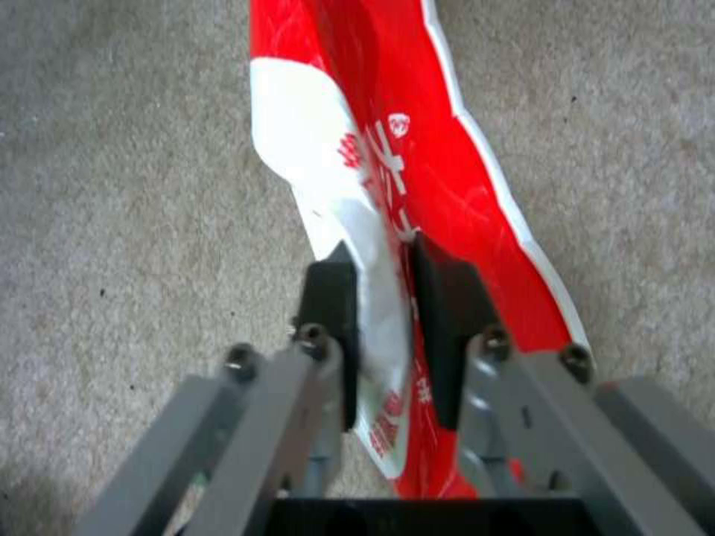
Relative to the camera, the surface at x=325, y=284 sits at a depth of 99 millimetres.
